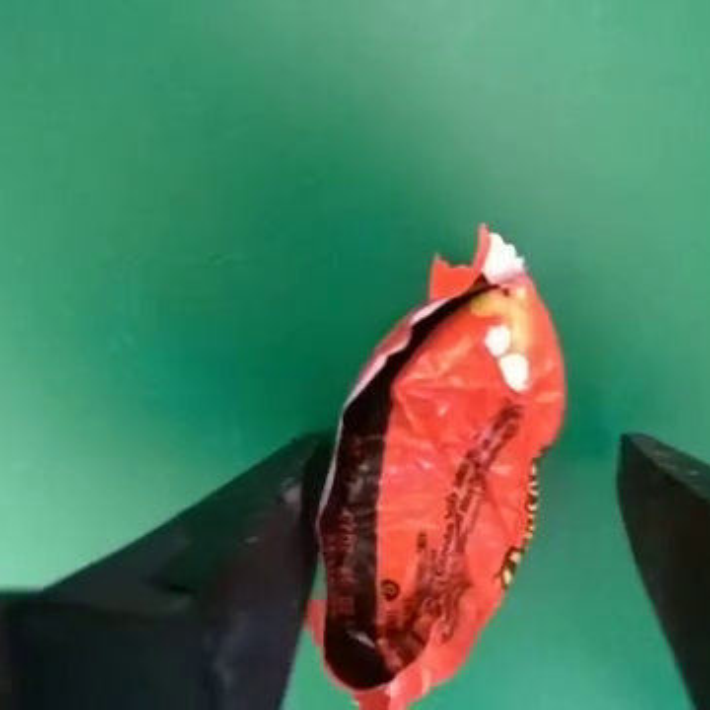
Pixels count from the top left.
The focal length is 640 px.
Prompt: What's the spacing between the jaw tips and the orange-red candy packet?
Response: 1.0 inches

